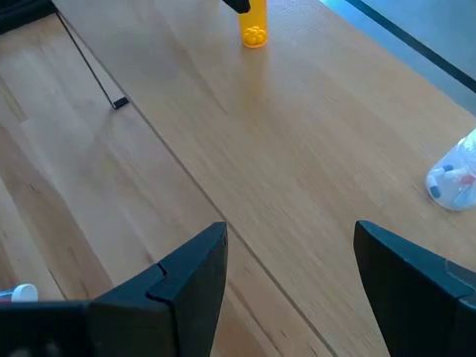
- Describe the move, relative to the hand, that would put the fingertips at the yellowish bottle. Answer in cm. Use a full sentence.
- For the jaws to reach the yellowish bottle, they need to travel 2.0 centimetres left, 7.7 centimetres up and 18.5 centimetres forward.
